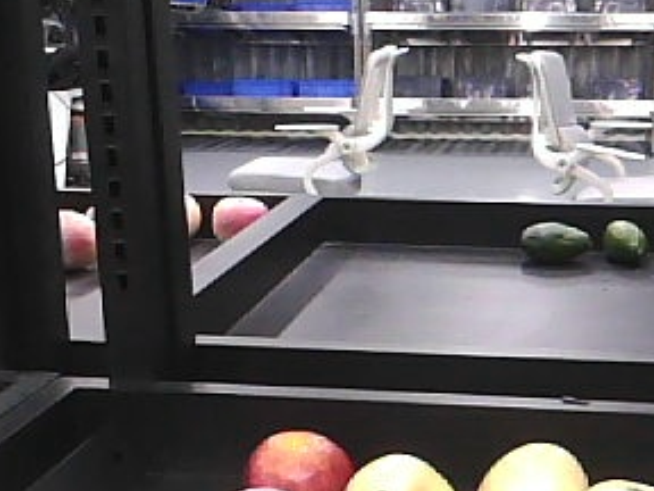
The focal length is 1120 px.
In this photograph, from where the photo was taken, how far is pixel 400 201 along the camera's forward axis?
164.1 cm

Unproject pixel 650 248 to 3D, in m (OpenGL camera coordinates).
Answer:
(0.457, -0.004, -1.559)

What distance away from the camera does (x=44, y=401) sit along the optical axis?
2.897 feet

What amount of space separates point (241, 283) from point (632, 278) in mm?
519

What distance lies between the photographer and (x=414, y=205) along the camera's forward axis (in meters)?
1.638

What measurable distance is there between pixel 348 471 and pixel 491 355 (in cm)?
20.1

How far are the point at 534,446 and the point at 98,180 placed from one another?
1.300ft

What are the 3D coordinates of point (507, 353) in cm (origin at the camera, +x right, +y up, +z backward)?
(15.1, -9.1, -93.2)

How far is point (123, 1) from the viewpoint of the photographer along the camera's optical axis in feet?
2.835

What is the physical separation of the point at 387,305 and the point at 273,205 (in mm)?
398

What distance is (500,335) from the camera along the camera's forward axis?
3.931 feet

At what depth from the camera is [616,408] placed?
2.668ft

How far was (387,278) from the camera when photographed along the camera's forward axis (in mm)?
1446

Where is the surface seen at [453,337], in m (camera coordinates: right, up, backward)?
(0.134, -0.099, -1.195)

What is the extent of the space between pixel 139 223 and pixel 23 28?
188mm

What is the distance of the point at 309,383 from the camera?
37.96 inches

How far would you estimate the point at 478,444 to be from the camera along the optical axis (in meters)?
0.834

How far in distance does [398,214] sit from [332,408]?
0.809 metres
